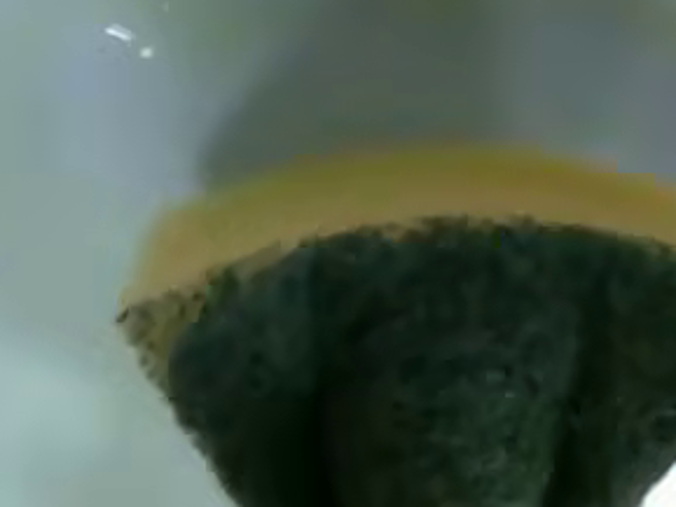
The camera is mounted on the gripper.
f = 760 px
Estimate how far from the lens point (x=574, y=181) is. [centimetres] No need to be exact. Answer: ~10 cm.
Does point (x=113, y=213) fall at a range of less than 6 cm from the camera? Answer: No.
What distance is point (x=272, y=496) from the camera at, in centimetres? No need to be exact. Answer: ~8 cm.
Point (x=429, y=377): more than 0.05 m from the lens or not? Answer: Yes.
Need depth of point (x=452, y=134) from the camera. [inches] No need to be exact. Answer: ~4 in.
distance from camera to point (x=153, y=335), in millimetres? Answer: ~75 mm.
